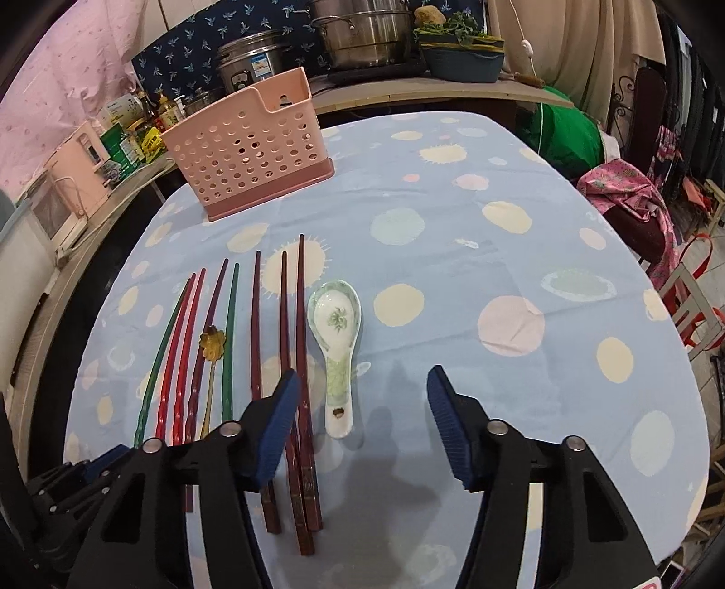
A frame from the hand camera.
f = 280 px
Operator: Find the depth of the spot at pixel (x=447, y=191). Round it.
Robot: 26 centimeters
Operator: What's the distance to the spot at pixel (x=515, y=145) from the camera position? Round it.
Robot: 31 centimeters
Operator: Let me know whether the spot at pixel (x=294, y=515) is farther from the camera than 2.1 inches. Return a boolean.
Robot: true
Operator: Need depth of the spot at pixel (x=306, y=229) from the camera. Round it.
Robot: 26 centimeters
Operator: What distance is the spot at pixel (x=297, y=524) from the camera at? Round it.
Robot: 12 centimeters
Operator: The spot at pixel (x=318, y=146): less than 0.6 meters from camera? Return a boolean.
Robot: true
